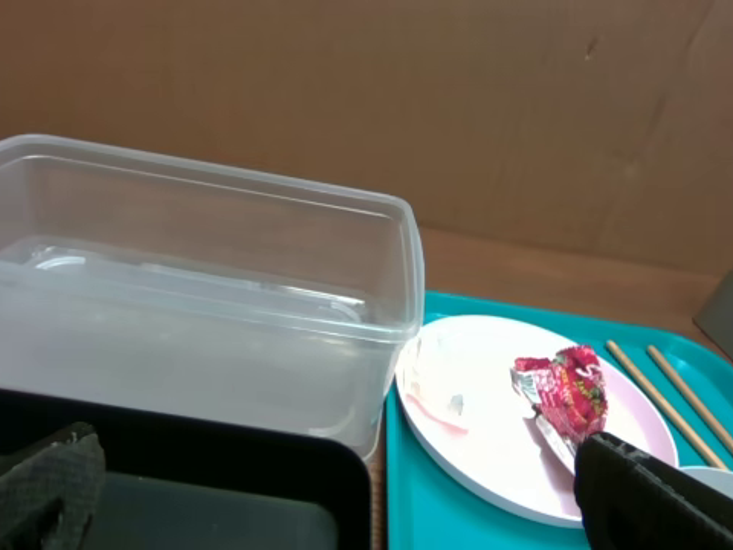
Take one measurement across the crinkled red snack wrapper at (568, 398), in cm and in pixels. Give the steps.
Real size ≈ 5.1 cm
Endpoints: (533, 407), (604, 390)
Size in pixels = √((604 - 533)² + (407 - 390)²) = 73 px
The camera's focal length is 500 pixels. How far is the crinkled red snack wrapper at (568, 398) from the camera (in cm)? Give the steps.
Distance = focal length · real size / size in pixels = 500 · 5.1 / 73 = 34.9 cm
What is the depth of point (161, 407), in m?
0.286
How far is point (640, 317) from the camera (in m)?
0.513
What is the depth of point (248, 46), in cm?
53.5
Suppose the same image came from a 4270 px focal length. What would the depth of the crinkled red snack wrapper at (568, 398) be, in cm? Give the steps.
Distance = focal length · real size / size in pixels = 4270 · 5.1 / 73 = 298.3 cm
